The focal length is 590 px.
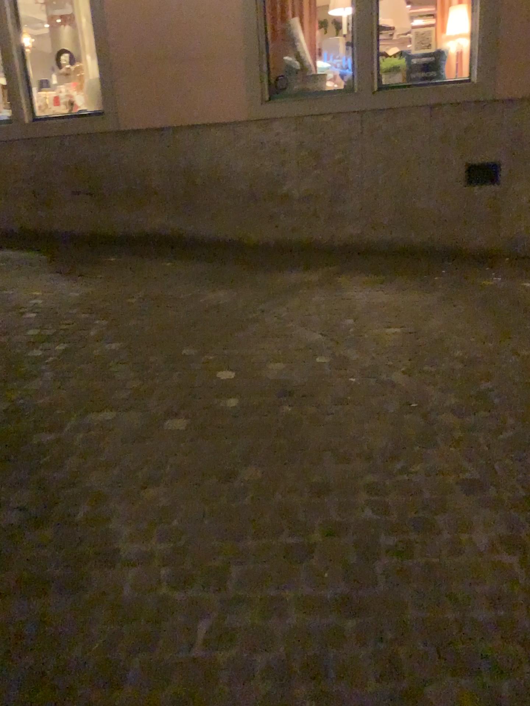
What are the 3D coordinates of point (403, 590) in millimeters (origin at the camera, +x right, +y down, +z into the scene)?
(401, 706, 1688)

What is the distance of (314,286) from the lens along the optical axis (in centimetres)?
464

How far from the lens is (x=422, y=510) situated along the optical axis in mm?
2021

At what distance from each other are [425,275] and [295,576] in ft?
11.6

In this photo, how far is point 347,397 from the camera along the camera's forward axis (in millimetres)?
2844

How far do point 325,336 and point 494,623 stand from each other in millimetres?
2220

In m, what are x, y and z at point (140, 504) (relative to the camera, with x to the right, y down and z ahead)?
(-0.44, 0.57, 2.08)

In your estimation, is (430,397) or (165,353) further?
(165,353)

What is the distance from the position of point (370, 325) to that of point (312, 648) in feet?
8.27

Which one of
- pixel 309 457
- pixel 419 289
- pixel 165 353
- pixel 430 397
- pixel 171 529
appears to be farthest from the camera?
pixel 419 289

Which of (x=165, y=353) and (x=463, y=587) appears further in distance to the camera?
(x=165, y=353)

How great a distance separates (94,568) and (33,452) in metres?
0.80

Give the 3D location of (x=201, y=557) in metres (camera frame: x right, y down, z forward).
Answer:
(-0.19, 0.66, 1.82)

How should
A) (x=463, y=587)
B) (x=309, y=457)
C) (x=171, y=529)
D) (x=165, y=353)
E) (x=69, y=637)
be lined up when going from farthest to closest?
(x=165, y=353), (x=309, y=457), (x=171, y=529), (x=463, y=587), (x=69, y=637)

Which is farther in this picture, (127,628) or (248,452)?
(248,452)

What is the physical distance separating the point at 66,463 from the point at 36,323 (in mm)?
1767

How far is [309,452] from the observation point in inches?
93.6

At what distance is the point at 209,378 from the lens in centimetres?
307

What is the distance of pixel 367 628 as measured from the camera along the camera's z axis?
1568 millimetres

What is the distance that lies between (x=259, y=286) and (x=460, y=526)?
9.88 feet

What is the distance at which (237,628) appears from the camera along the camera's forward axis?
1.57 meters

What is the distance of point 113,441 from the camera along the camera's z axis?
8.14 ft

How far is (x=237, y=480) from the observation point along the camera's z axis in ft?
7.22
